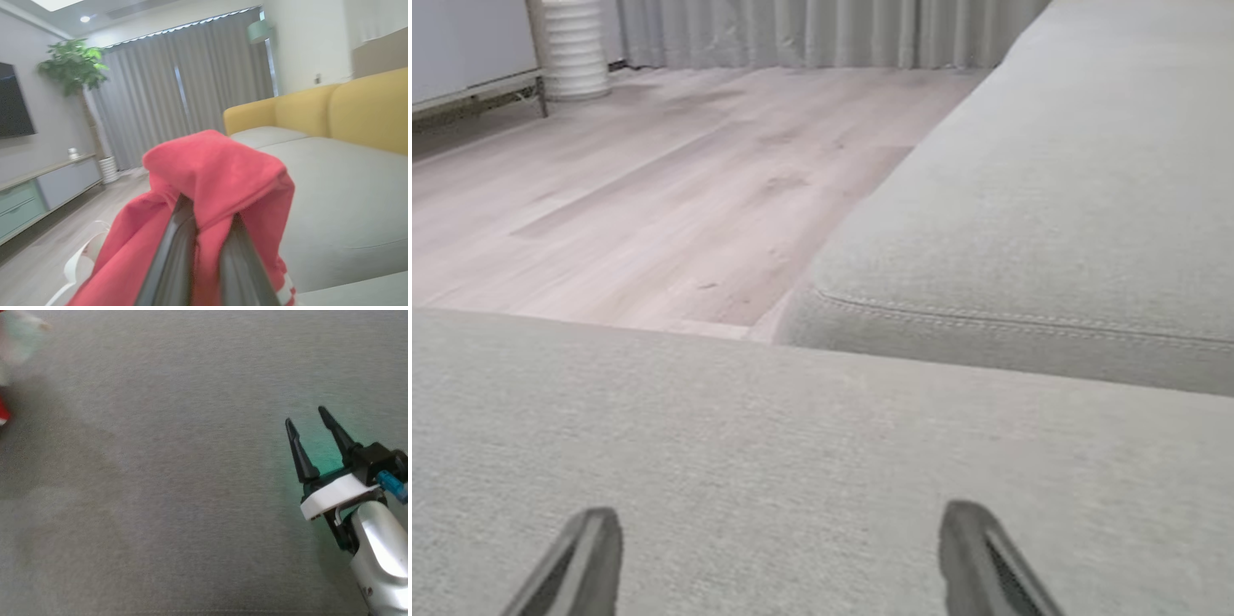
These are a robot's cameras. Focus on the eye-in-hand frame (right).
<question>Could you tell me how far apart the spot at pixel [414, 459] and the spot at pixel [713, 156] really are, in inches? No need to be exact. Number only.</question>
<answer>83</answer>
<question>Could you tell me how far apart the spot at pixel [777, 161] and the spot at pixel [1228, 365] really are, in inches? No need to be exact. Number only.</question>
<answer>74</answer>
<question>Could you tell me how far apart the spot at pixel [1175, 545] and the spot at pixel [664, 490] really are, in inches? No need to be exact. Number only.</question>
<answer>6</answer>
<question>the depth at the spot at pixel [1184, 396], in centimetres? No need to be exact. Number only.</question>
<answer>32</answer>
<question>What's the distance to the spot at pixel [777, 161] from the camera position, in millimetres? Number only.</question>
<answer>2235</answer>
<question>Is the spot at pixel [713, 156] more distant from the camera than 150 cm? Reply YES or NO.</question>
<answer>YES</answer>
